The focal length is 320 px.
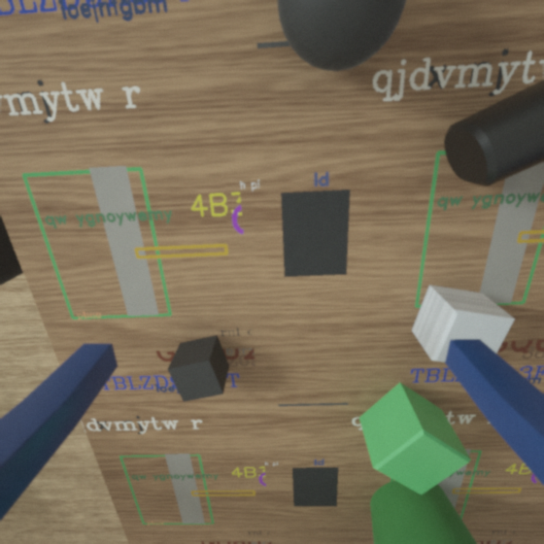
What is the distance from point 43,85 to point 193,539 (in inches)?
13.18

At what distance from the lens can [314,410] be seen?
0.689 feet

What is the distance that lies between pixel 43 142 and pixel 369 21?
146 millimetres

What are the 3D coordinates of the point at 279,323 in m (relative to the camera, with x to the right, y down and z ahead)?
(0.004, 0.029, 0.184)

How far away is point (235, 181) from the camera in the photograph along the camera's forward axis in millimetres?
154

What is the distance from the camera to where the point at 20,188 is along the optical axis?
15.8 centimetres

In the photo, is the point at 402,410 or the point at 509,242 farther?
the point at 402,410

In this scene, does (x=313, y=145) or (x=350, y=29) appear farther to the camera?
(x=313, y=145)

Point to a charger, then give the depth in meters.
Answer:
(498,139), 0.113 meters

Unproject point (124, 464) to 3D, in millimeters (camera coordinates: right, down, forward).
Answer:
(-108, 141, 235)

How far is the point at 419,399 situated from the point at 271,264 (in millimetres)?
123

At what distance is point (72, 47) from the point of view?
0.439 ft

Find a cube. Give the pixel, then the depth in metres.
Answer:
(459,321), 0.148 metres

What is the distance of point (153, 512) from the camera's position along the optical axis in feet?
0.84

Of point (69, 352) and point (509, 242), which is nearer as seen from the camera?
point (509, 242)

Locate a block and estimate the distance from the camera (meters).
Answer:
[412, 440], 0.168 meters

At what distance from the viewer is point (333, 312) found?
181 millimetres

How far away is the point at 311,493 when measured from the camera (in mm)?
243

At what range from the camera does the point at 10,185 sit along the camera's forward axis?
157 mm

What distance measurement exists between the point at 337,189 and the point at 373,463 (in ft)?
0.49
